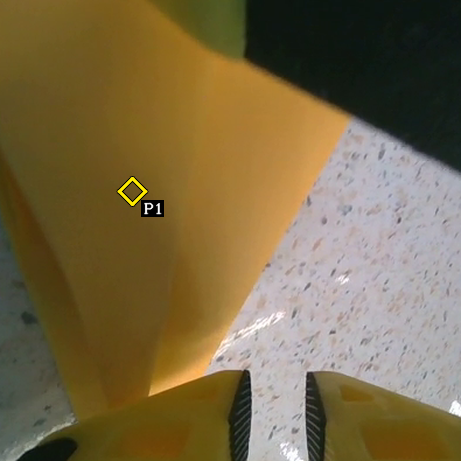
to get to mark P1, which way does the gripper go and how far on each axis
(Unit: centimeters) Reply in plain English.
My fingers reach mark P1 once I move 2.6 cm left, 4.1 cm up and 0.7 cm forward.

